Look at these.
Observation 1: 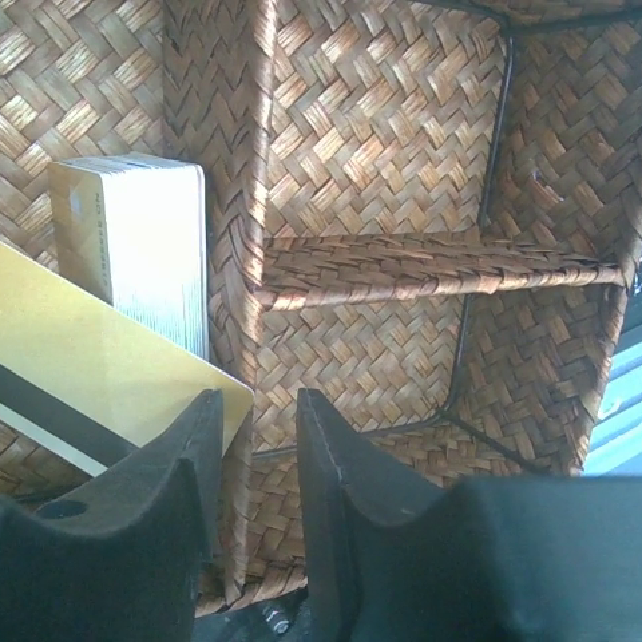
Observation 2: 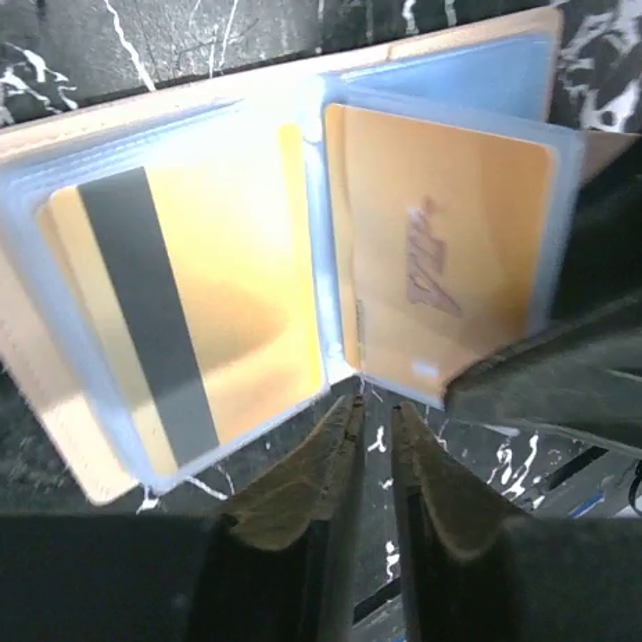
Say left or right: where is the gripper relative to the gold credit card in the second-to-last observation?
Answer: Right
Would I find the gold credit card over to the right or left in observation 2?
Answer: Right
